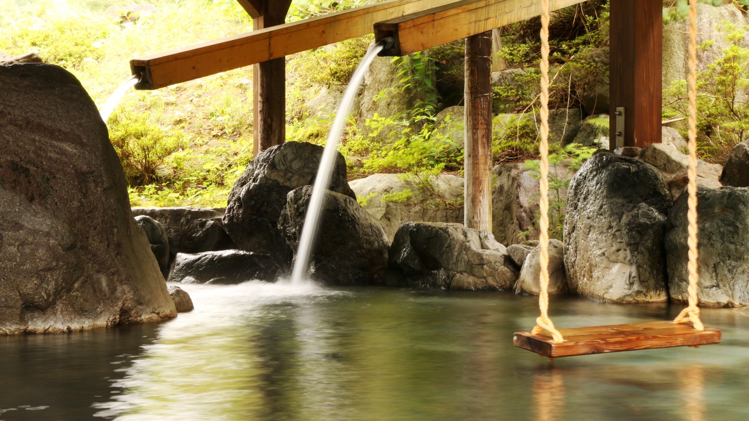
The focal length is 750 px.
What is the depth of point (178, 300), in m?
6.395
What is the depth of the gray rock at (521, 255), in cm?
797.3
